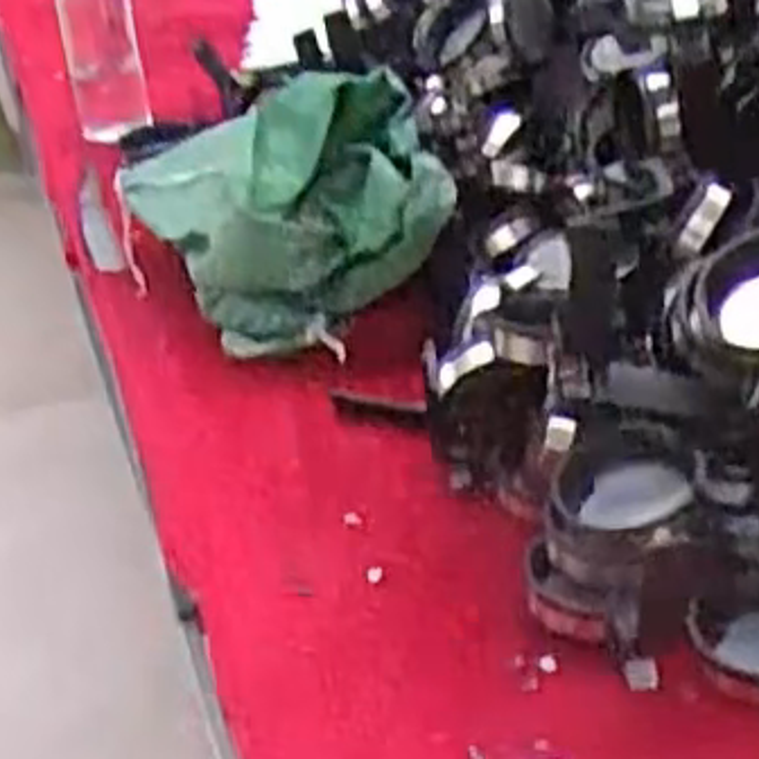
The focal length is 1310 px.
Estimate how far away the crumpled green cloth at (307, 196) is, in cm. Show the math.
Opposite edges: (196, 306), (448, 171)
Physical size ~ 19.0 cm
Size in pixels = sqrt((448 - 196)**2 + (306 - 171)**2) = 286 px
Distance = focal length * physical size / size in pixels = 1310 * 19.0 / 286 = 87.0 cm
